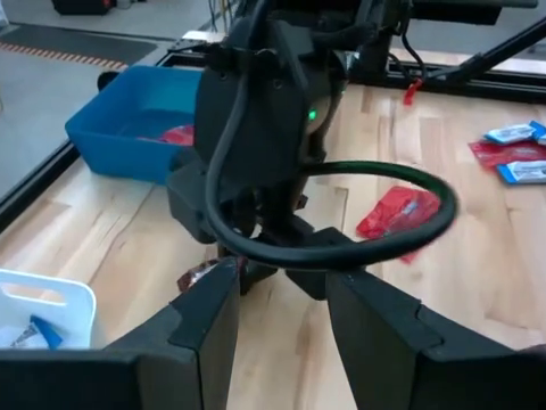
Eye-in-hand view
farther of the spot at (33, 111) and the spot at (356, 287): The spot at (33, 111).
farther of the spot at (471, 294) and the spot at (73, 97): The spot at (73, 97).
farther of the spot at (346, 145) and the spot at (448, 311): The spot at (346, 145).
the spot at (115, 153) depth (from camera): 0.423 metres.
estimated 3D distance, the spot at (356, 287) to the spot at (448, 311): 0.294 metres.
